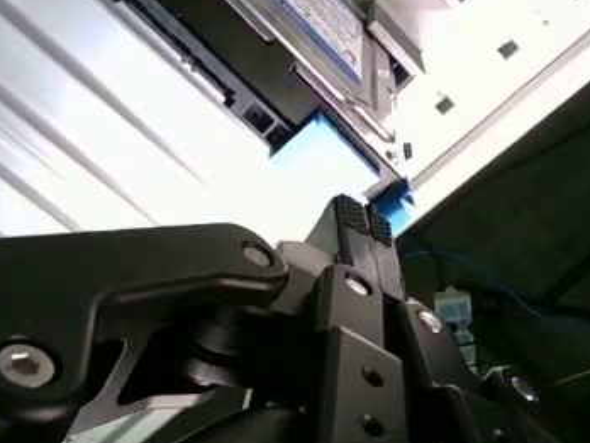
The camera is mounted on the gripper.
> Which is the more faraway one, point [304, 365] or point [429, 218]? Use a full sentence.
Of point [304, 365] and point [429, 218], the more remote from the camera is point [429, 218].
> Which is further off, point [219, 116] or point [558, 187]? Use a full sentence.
Of point [219, 116] and point [558, 187], the more distant from the viewpoint is point [558, 187].
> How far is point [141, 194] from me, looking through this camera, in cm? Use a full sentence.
Point [141, 194] appears at a camera distance of 38.3cm.
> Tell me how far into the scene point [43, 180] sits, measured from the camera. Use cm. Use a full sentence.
Point [43, 180] appears at a camera distance of 38.3cm.
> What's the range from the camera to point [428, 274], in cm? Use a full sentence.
Along the camera's viewing axis, point [428, 274] is 134.6cm out.
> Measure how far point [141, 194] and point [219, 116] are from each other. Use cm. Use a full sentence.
The 3D distance between point [141, 194] and point [219, 116] comes to 6.6cm.
